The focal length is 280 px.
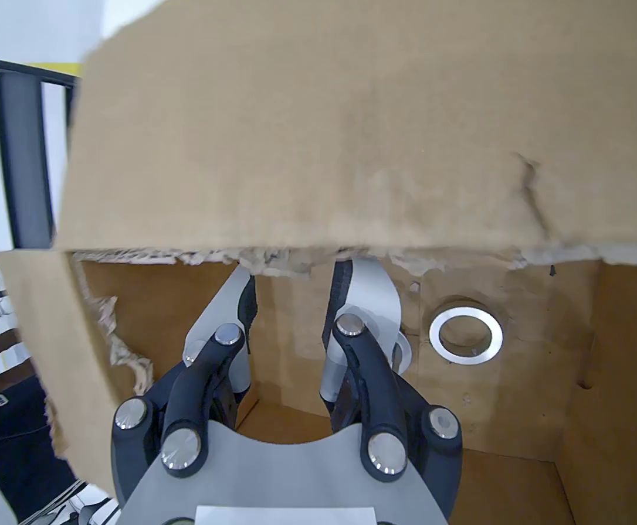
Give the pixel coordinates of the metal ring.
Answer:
[466, 336]

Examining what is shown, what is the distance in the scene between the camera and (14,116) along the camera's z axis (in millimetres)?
847

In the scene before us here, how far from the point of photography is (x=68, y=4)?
3.352 ft

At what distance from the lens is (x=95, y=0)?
97.6cm

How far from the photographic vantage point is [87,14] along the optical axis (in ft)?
3.300

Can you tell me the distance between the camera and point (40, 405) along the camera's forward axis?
70.1 centimetres

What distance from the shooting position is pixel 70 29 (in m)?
1.051
